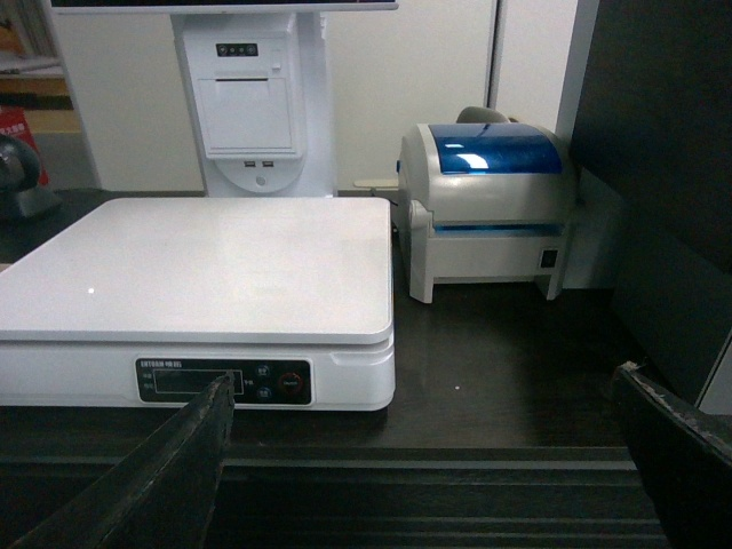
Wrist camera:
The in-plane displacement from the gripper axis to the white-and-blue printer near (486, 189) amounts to 9.8 cm right and 7.9 cm down.
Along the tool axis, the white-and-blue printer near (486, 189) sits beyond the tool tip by 37.5 cm.
